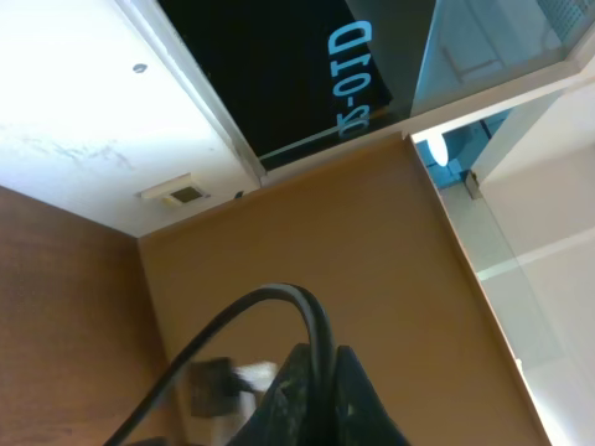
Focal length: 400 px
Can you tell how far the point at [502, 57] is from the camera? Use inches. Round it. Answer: It's about 38 inches away.
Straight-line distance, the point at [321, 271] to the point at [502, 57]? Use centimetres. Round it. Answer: About 71 centimetres.
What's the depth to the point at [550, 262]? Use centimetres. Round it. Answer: The point at [550, 262] sits about 187 centimetres away.
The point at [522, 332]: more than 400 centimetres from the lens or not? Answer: no
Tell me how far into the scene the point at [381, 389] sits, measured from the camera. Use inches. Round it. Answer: Estimated at 37 inches.
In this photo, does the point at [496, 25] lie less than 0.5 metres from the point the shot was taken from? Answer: no
